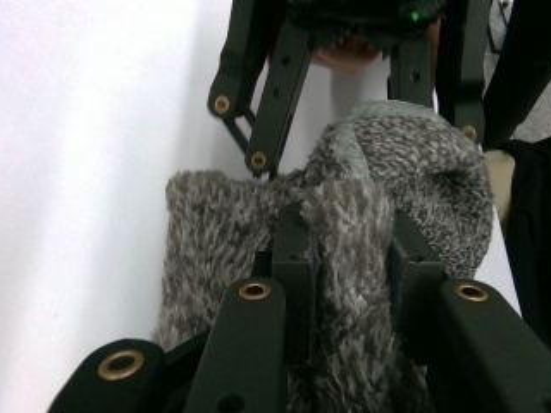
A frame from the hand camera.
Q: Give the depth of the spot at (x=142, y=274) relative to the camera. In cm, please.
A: About 18.3 cm.
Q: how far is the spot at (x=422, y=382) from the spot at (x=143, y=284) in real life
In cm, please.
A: I'd say 14.1 cm.
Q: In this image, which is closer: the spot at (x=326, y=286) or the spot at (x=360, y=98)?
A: Going with the spot at (x=326, y=286).
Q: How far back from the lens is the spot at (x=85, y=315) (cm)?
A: 17.6 cm from the camera.
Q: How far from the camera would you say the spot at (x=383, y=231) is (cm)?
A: The depth is 7.8 cm.
